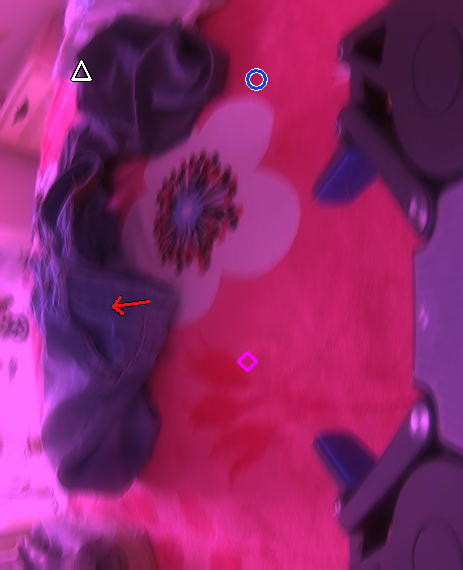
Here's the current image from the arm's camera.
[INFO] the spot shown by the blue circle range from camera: 12.6 in.
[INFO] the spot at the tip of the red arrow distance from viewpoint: 13.2 in.
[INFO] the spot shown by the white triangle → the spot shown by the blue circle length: 11.4 in.
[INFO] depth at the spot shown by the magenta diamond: 11.6 in.
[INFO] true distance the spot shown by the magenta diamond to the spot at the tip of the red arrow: 5.6 in.
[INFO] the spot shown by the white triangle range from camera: 16.9 in.
